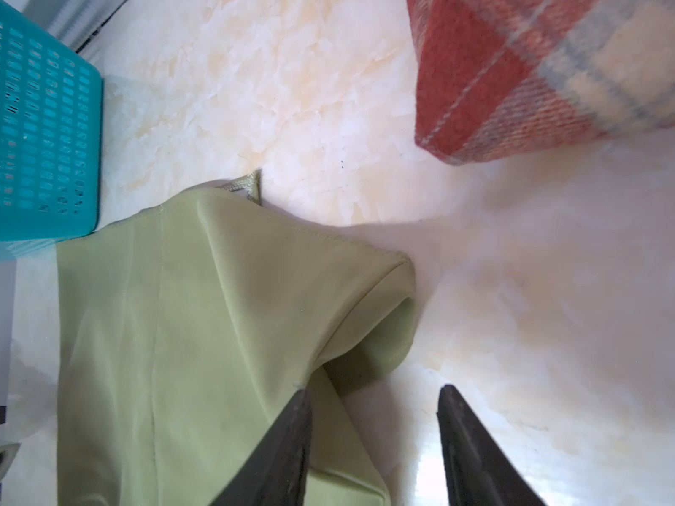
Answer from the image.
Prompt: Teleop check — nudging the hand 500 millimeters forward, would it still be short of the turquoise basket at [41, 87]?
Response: no

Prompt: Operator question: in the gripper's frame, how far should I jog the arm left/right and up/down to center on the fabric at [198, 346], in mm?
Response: 128 millimeters left; 72 millimeters down

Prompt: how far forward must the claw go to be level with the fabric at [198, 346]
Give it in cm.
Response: 9.4 centimeters

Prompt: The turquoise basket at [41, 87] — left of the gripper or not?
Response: yes

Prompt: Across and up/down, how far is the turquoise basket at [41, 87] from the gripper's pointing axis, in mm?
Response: 341 millimeters left; 89 millimeters up

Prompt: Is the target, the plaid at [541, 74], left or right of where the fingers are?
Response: right

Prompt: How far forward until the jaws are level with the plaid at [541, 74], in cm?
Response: 4.1 centimeters

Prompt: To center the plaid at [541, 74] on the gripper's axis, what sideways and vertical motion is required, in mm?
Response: 55 millimeters right; 91 millimeters up

